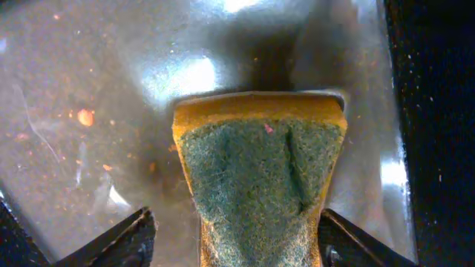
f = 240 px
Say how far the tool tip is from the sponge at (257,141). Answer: It's 41 millimetres.
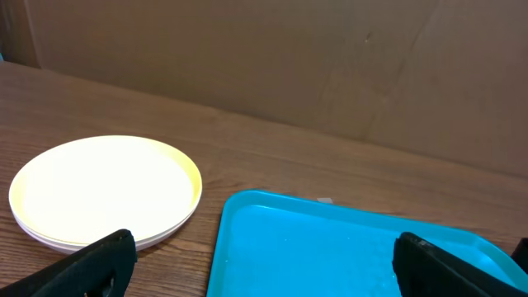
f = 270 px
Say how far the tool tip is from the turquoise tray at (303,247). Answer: It's 247 millimetres.
